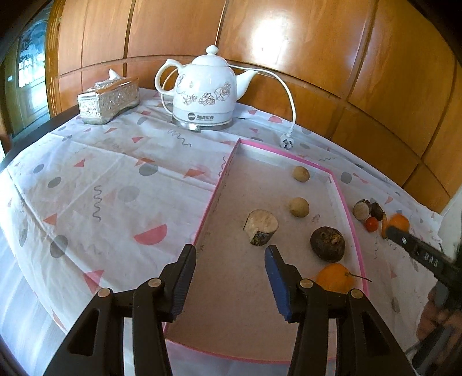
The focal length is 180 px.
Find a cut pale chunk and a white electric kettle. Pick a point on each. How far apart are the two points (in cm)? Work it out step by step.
Cut pale chunk: pixel (261, 227), depth ≈ 17.3 cm
White electric kettle: pixel (206, 92), depth ≈ 30.7 cm
Offset across the image ≈ 25.5 cm
Depth offset = 30.7 − 17.3 = 13.4 cm
Total distance = √(offset across the image² + depth offset²) = √(25.5² + 13.4²) = 28.8 cm
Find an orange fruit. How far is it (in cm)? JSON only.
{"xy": [333, 277], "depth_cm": 13.9}
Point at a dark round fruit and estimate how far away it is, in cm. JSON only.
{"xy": [327, 243], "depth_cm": 17.6}
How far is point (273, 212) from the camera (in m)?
0.227
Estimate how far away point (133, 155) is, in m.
0.263
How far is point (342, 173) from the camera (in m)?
0.340
